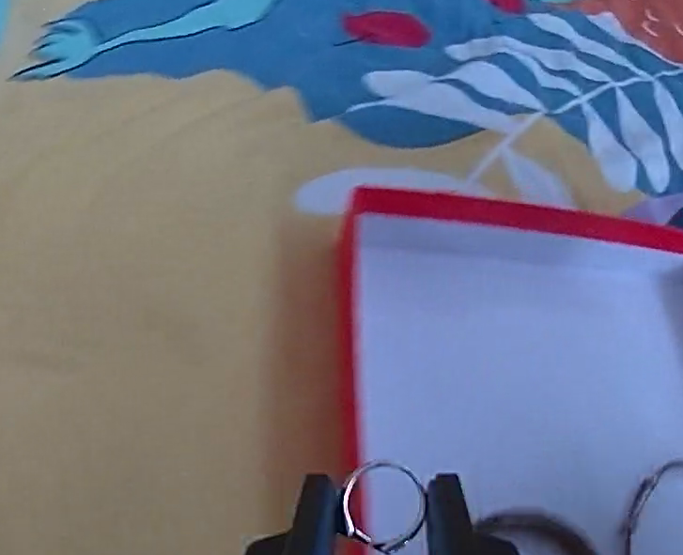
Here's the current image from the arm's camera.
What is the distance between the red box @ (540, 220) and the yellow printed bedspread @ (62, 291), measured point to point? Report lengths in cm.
21.1 cm
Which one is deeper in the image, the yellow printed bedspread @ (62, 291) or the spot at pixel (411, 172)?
the spot at pixel (411, 172)
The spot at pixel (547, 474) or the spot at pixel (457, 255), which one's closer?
the spot at pixel (547, 474)
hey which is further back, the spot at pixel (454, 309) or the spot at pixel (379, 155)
the spot at pixel (379, 155)
